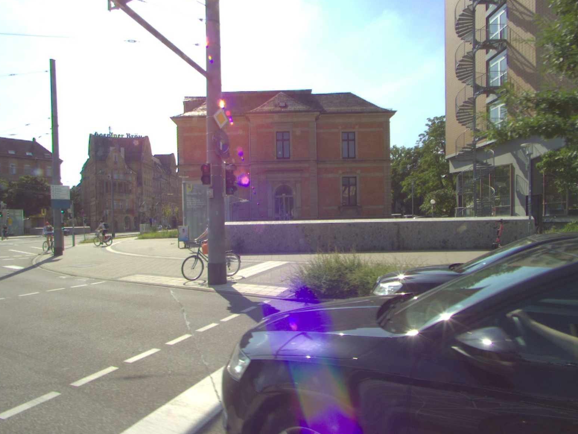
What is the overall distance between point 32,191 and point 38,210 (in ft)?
17.0

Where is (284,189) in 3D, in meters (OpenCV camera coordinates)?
(-0.51, -2.88, 39.87)

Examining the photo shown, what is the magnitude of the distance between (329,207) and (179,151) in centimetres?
1501

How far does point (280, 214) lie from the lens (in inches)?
1542

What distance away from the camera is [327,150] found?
3468 centimetres

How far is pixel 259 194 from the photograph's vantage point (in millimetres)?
33585

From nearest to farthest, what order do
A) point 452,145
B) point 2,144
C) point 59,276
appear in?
point 59,276 < point 452,145 < point 2,144

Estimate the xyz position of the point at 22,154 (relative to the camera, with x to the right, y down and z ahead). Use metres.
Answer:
(-56.29, -12.69, 73.97)

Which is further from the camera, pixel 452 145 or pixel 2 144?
pixel 2 144

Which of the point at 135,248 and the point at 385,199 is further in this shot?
the point at 385,199

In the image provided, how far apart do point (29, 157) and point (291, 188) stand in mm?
69414

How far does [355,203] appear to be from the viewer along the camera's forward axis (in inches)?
1373

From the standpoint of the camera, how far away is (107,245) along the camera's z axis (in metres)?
25.0

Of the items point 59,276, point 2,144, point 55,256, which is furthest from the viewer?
point 2,144

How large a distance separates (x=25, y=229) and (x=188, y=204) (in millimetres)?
62535

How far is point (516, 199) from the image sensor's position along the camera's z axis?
3040cm

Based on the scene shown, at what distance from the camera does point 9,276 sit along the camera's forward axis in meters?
11.6

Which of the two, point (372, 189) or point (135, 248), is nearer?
point (135, 248)

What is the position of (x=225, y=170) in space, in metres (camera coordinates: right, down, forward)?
(-1.68, -1.19, 9.61)

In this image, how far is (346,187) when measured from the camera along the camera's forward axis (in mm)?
39881

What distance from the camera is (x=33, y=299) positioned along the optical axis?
7793 mm

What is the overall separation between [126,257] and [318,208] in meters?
20.7

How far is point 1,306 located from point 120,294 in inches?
92.5
